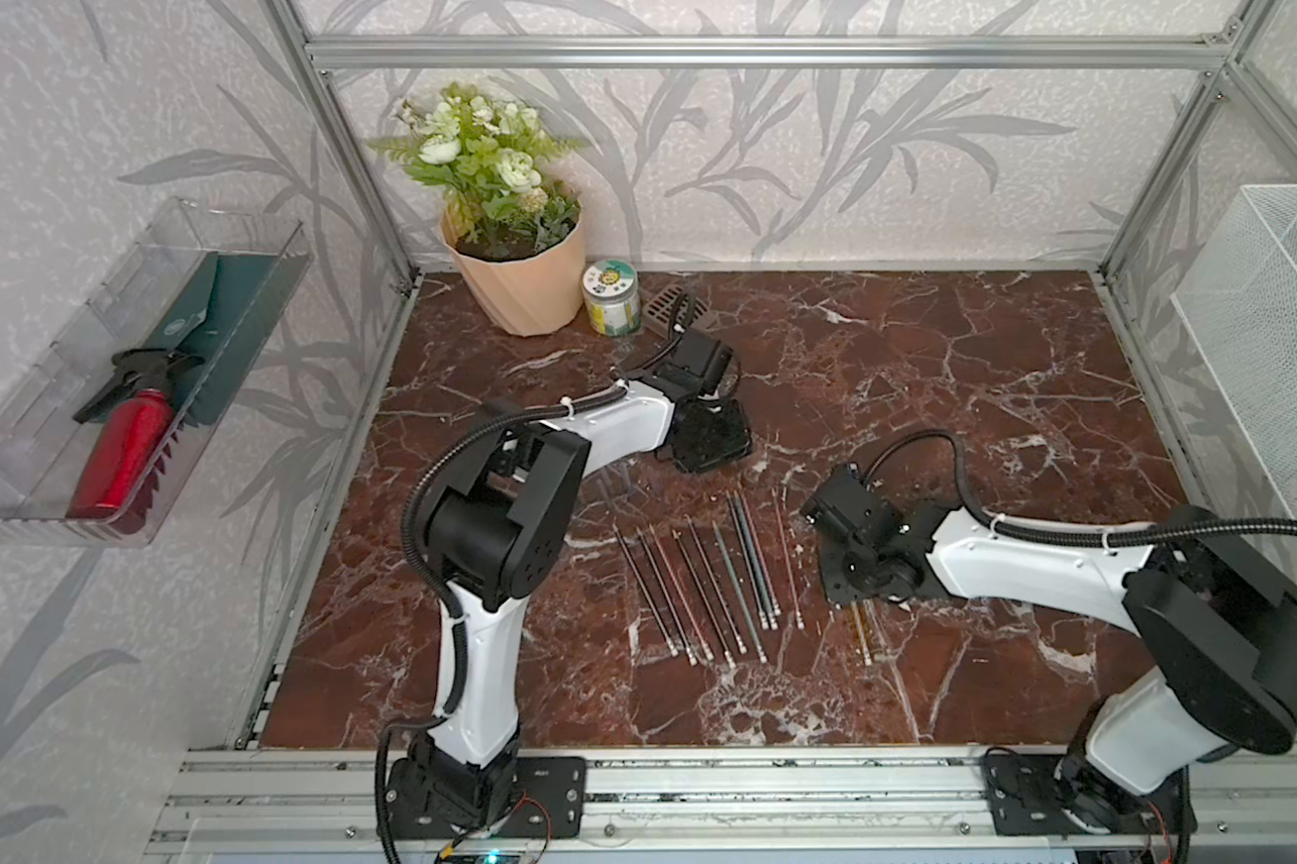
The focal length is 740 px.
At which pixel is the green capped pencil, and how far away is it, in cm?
(742, 507), 95.3 cm
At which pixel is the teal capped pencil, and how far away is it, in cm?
(728, 559), 91.1 cm
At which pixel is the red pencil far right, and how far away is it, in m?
(780, 516), 0.948 m
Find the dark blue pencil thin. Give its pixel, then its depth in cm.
(619, 535), 93.2 cm
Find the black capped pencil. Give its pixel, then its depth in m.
(705, 598), 0.880 m
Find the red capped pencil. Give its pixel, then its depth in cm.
(706, 651), 84.2 cm
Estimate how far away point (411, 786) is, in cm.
75.2
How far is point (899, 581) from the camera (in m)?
0.646
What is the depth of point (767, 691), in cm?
81.8
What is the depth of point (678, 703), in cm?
81.5
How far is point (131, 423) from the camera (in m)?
0.612
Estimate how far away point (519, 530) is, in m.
0.540
